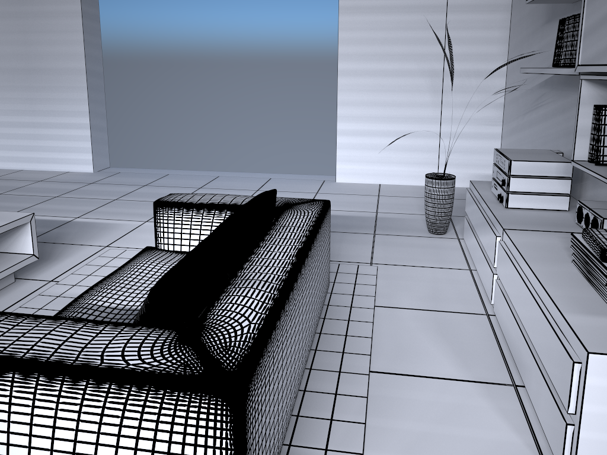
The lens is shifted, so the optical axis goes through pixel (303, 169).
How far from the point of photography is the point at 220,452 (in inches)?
45.2

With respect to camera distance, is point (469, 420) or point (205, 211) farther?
point (205, 211)

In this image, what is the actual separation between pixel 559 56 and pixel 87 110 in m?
4.97

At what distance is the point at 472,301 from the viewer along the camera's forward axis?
9.10 feet

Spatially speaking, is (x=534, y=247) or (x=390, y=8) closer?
(x=534, y=247)

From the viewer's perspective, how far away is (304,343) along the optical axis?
196cm

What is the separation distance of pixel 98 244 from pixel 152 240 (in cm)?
36

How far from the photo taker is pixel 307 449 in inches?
66.5

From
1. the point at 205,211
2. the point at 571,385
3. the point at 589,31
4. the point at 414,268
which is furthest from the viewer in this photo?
the point at 414,268

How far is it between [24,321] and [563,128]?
3228 mm

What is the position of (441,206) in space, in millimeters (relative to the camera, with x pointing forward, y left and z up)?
(3764, -993, -267)

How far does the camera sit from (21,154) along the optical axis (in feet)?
20.4

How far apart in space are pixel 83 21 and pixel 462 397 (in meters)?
5.49

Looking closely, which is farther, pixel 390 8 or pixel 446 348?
pixel 390 8

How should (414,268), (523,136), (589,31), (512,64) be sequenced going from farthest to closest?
(512,64)
(523,136)
(414,268)
(589,31)

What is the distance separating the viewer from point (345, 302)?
2748 mm

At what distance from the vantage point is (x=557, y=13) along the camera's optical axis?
11.8ft

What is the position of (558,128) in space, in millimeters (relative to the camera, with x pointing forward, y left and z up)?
(3508, -1709, 277)

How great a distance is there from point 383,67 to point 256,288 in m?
4.11

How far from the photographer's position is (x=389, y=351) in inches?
89.9

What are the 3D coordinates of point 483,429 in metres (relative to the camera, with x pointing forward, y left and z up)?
(1.79, -0.62, -0.89)

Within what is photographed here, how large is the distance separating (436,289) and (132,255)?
1.94 meters

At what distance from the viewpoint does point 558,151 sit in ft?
11.2
